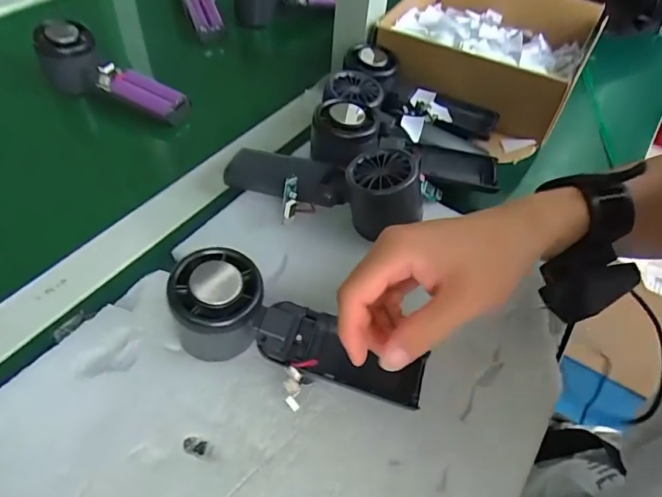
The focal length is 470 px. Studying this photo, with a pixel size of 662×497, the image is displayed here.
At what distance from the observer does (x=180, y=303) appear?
26.7 cm

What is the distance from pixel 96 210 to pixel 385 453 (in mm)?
434

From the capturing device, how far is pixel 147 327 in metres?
0.316

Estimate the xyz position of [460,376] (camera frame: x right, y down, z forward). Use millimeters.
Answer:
(84, 83, 306)

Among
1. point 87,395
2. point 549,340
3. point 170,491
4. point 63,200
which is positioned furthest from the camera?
point 63,200

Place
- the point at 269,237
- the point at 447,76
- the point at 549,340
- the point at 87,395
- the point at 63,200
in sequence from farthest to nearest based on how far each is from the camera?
the point at 63,200
the point at 447,76
the point at 269,237
the point at 549,340
the point at 87,395

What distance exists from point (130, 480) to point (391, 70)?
15.62 inches

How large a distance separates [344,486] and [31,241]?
485 mm

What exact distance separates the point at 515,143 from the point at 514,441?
0.303 m

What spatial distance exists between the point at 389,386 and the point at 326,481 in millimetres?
63

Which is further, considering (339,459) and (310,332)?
(310,332)

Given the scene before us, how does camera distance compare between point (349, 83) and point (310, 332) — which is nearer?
point (310, 332)

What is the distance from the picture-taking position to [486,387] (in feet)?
0.991

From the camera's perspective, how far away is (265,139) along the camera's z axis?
0.450 meters

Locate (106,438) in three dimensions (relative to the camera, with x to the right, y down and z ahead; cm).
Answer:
(-12.9, 10.9, 26.9)

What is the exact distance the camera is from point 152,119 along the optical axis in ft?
1.551

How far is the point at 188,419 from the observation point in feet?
0.920

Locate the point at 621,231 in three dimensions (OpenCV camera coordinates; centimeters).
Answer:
(18.4, -1.1, 29.8)

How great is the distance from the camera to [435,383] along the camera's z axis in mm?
302

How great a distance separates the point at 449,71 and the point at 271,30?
28.2cm

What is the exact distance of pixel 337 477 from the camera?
265 mm

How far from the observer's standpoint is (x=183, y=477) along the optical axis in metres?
0.260

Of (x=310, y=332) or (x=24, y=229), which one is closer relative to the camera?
(x=310, y=332)
